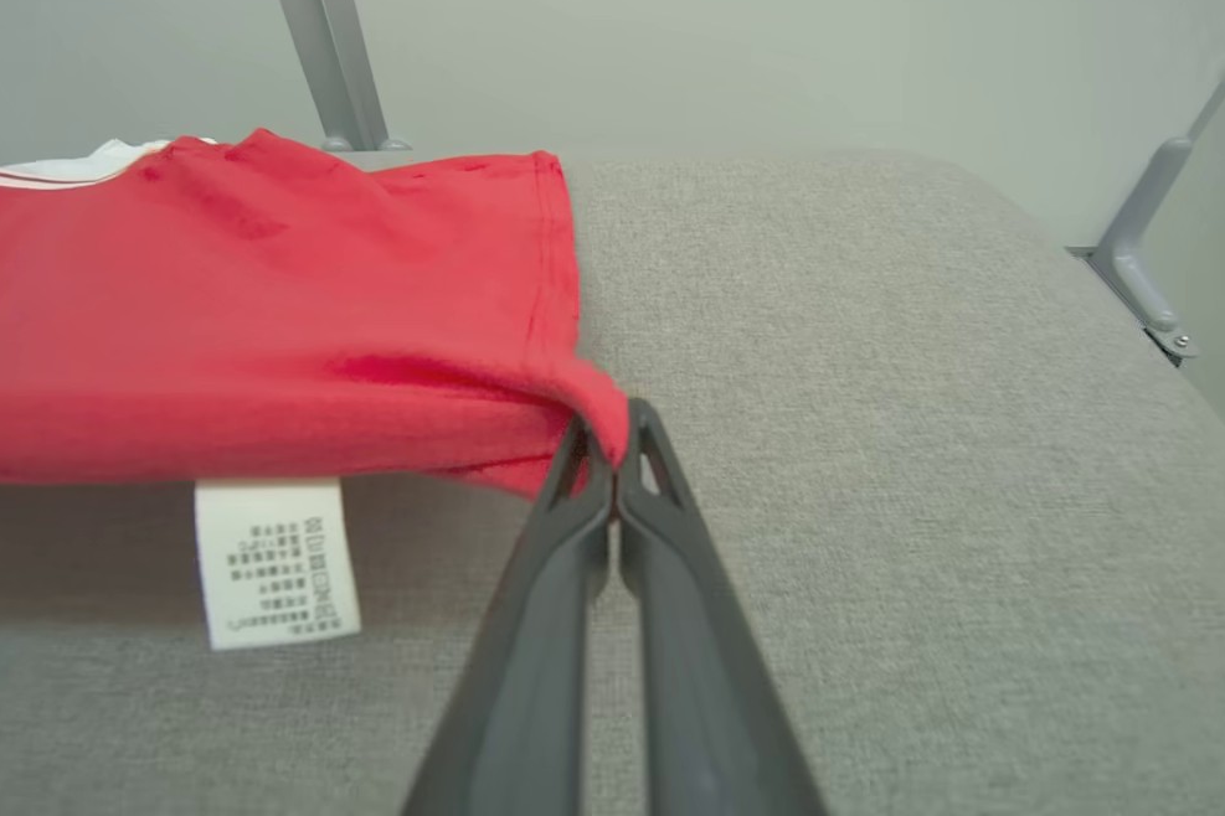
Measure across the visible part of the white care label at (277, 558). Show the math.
Real size ~ 2.4 cm
Edges: (200, 568), (349, 550)
Apparent size = sqrt((349 - 200)**2 + (568 - 550)**2) = 150 px
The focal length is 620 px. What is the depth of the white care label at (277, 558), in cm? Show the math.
Distance from the camera = focal length * real size / apparent size = 620 * 2.4 / 150 = 9.9 cm
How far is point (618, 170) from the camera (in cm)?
39.3
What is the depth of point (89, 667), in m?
0.18
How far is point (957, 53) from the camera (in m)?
0.65
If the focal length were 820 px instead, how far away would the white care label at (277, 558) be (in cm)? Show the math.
Distance from the camera = focal length * real size / apparent size = 820 * 2.4 / 150 = 13.1 cm
